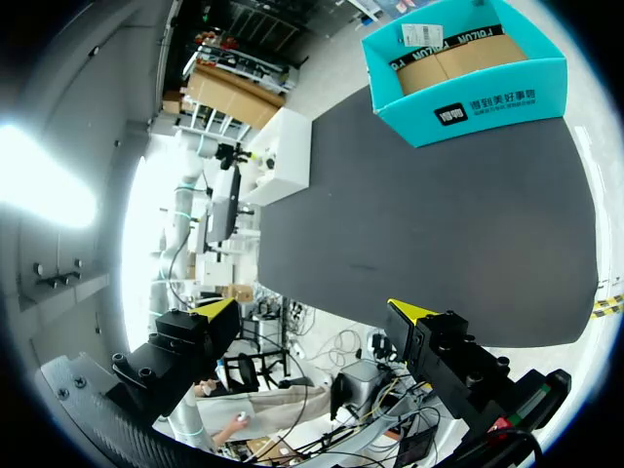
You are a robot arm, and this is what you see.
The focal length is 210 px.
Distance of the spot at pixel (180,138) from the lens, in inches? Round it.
around 25 in
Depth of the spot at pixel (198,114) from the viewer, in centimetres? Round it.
around 407 cm
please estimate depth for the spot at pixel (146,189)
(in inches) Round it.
around 145 in
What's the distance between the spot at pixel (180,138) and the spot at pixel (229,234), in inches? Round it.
around 46 in
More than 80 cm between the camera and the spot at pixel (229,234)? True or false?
true
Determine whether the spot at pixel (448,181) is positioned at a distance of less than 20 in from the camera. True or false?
true
